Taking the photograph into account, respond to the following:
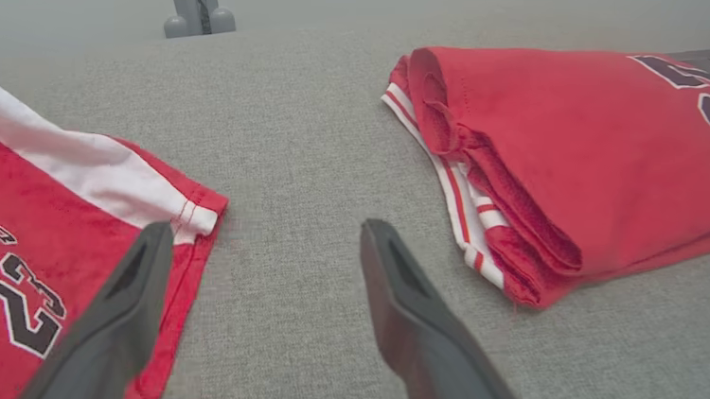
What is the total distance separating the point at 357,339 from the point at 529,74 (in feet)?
0.615

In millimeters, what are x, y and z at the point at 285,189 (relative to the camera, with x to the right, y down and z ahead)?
(-39, -5, 260)

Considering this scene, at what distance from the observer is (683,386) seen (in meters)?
0.217

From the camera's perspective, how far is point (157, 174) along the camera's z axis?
21.7cm

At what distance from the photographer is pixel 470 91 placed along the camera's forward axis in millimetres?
277

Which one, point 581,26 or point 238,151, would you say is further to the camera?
point 581,26

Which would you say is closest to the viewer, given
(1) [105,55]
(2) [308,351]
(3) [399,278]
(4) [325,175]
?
(3) [399,278]

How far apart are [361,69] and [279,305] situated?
0.205 meters

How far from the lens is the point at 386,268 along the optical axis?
0.095 metres

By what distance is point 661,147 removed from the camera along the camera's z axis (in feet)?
0.894

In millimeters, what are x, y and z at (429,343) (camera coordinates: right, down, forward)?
(11, 23, 81)

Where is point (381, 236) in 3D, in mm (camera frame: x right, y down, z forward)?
(5, 8, 102)

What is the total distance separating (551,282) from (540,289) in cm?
1.1

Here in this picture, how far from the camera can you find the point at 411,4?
780 mm

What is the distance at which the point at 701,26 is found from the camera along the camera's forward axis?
3.104 feet

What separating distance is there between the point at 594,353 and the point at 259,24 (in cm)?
67.9

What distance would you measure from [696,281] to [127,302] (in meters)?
0.260

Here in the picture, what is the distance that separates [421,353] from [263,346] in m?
0.137

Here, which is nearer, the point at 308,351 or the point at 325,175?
the point at 308,351

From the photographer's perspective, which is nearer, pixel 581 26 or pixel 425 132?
pixel 425 132

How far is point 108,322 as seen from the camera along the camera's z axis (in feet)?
0.236

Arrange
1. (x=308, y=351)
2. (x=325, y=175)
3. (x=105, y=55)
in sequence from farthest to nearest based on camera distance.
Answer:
(x=105, y=55) > (x=325, y=175) > (x=308, y=351)

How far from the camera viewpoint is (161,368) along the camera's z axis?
18.7cm
